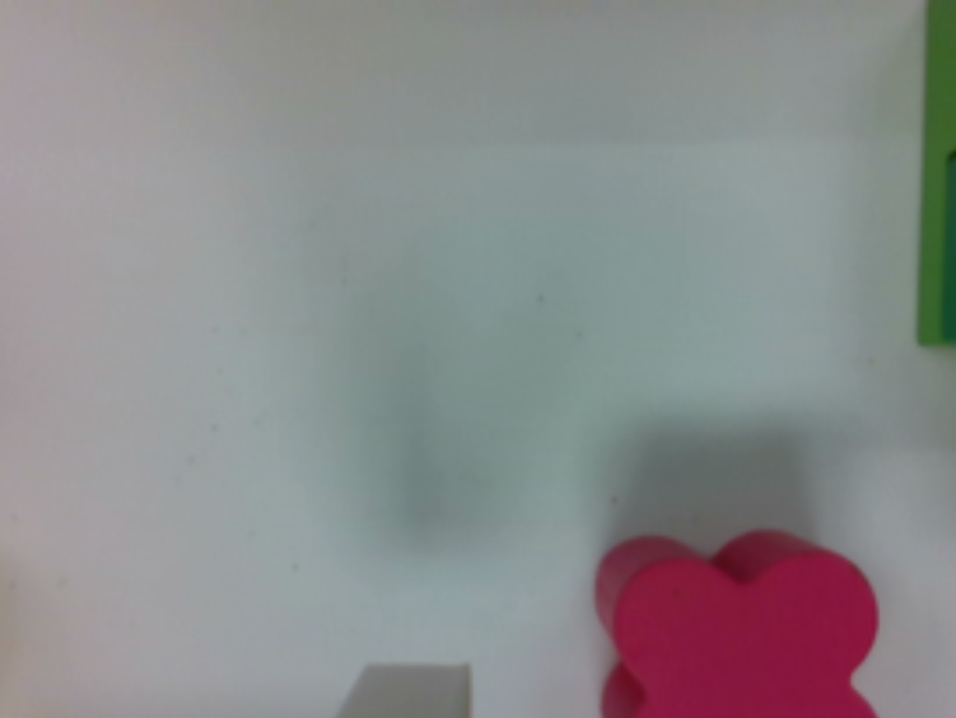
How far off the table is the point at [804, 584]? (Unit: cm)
2.5 centimetres
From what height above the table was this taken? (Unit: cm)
18.3 centimetres
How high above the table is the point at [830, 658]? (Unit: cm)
2.5 centimetres
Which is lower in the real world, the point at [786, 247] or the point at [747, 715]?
The point at [786, 247]
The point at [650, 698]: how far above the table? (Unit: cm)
2.5 centimetres
